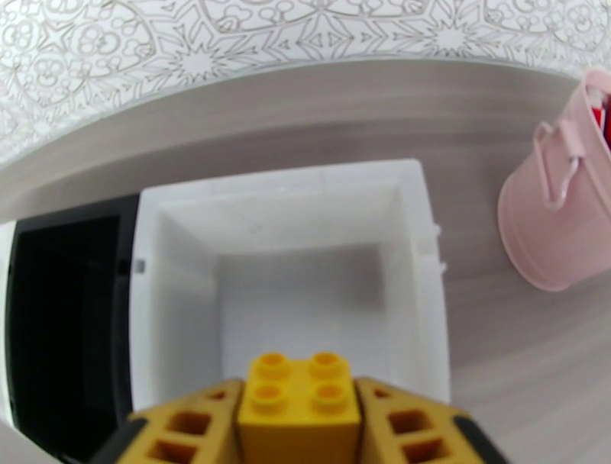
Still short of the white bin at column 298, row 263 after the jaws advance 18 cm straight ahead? No
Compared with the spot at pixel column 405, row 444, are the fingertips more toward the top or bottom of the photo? Top
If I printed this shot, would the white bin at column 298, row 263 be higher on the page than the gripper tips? Yes
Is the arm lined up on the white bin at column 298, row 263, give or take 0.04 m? Yes
